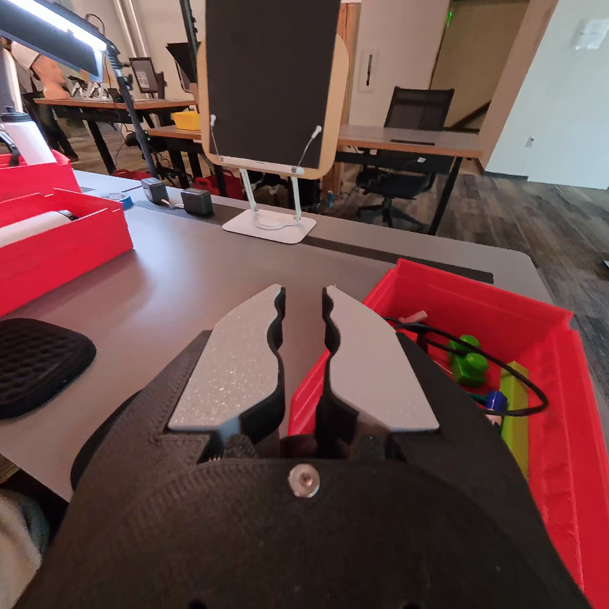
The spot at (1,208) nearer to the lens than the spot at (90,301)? Nope
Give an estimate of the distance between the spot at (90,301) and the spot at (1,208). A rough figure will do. The distance is about 1 foot.
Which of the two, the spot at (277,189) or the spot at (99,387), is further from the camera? Farther: the spot at (277,189)
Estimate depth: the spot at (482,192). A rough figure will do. Maybe 11 feet.
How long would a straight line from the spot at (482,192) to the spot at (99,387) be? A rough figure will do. Just about 14 feet.
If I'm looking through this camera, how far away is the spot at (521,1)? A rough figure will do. Its depth is about 14 feet.
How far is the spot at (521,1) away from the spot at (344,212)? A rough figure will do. Best guess: 18 feet.
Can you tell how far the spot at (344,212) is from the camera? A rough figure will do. That's 9 feet.
